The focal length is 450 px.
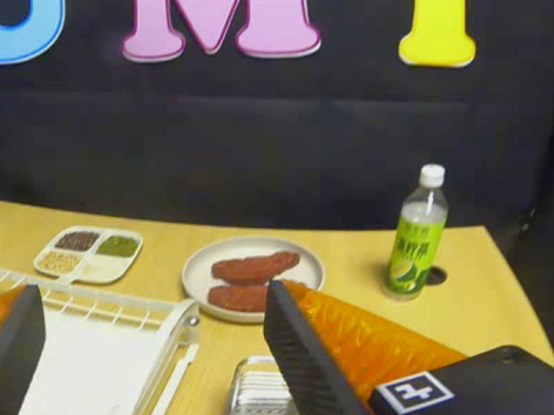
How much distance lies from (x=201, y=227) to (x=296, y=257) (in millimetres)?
208

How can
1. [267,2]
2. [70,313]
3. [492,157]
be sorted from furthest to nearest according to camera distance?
[492,157], [267,2], [70,313]

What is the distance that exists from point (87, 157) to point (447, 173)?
2.347ft

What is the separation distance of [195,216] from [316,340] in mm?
777

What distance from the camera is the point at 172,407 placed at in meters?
0.43

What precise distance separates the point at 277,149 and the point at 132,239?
0.32 meters

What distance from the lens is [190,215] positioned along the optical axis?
874 millimetres

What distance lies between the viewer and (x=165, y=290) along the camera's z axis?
621mm

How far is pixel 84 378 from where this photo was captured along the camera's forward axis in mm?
442

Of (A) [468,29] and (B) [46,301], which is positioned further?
(A) [468,29]

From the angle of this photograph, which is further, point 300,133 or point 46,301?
point 300,133

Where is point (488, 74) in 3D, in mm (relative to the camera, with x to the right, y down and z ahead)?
(431, -259, 781)

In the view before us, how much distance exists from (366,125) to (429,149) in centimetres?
14.7

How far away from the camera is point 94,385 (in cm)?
43.7

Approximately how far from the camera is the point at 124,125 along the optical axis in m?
0.78

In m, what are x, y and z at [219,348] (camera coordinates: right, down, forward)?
(-0.058, 0.198, 0.523)

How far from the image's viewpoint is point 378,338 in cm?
11.8

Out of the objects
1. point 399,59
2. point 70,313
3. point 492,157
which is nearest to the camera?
point 70,313

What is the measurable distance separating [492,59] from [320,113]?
373mm

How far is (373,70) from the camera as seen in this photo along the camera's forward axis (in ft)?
2.49

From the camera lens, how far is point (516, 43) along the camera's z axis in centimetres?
75.5

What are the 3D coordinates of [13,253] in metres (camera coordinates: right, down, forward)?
(-0.427, 0.109, 0.659)
